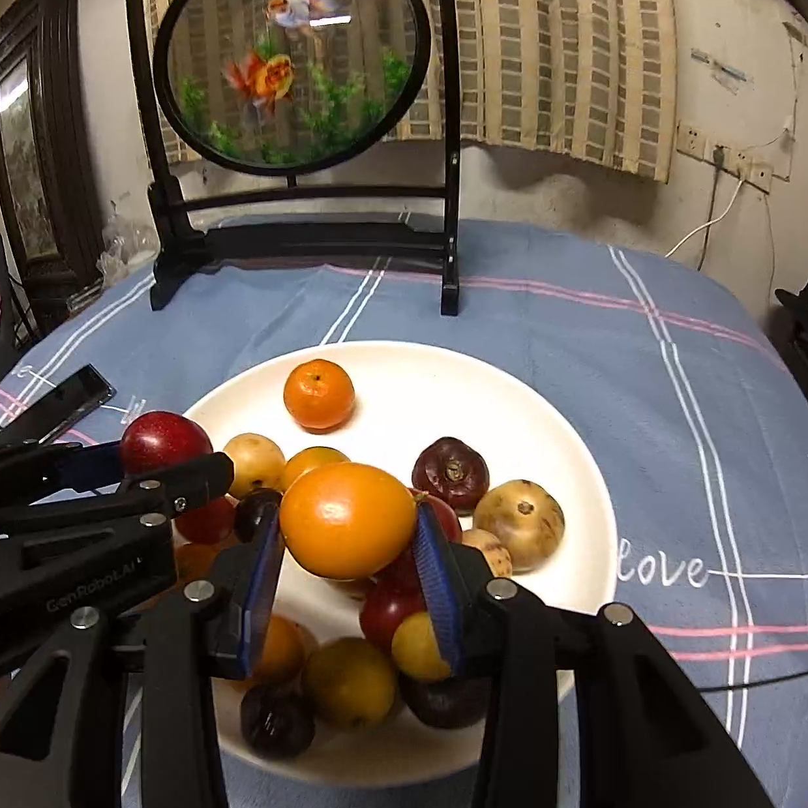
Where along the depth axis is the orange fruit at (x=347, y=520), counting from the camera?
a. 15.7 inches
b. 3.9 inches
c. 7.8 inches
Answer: b
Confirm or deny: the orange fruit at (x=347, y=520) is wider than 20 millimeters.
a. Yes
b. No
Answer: a
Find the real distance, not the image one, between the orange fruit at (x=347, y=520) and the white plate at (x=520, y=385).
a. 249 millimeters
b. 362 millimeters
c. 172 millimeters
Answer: c
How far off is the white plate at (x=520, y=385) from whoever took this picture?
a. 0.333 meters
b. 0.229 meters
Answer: b
